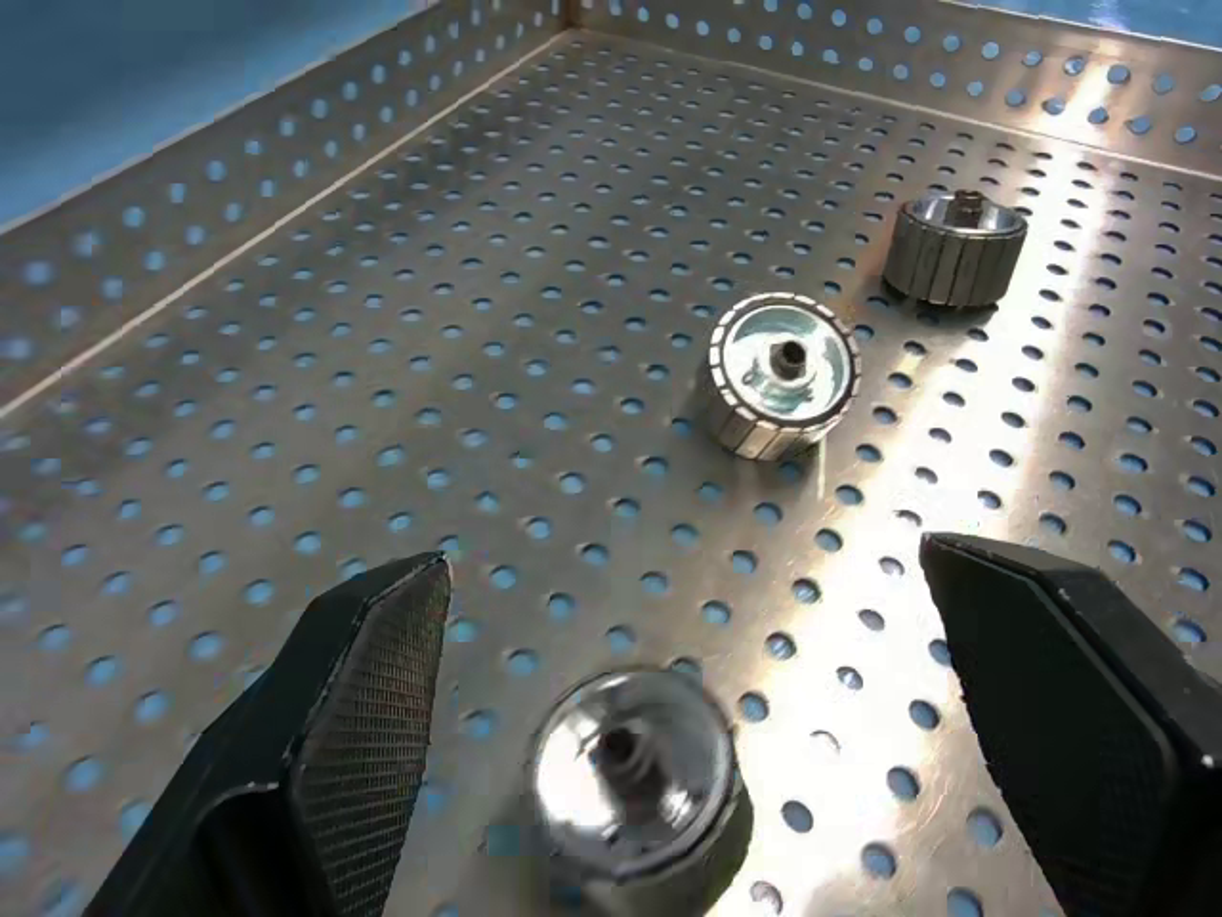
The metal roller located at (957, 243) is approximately 39 millimetres in width.
